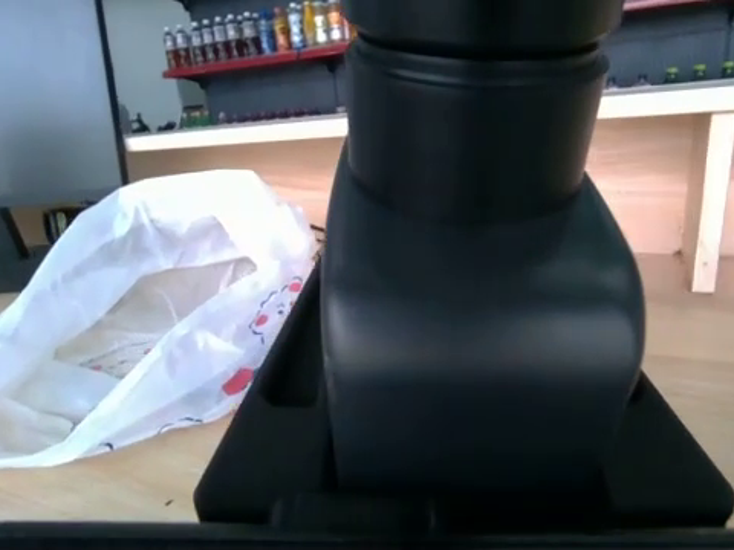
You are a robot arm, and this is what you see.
which one is more distant the point at <254, 77> or the point at <705, 500>
Tell me briefly. The farther one is the point at <254, 77>.
Say which is nearer to the lens: the point at <482, 228> or the point at <262, 26>. Tell me briefly. The point at <482, 228>, I think.
Checking: how far is the point at <373, 129> from my camera right now? Tell me briefly. It's roughly 62 millimetres from the lens.
quick q: the point at <83, 433> farther from cam than the point at <266, 101>? (Y/N) N
Can you estimate how far the point at <254, 77> is from the point at <705, 500>? Tell me briefly. I get 2806 millimetres.
Distance between the point at <262, 26> and the point at <83, 433> please
Tell me briefly. roughly 2586 millimetres
For the log: distance between the point at <373, 129> and the point at <266, 101>? Tell me briefly. Best guess: 2738 millimetres.
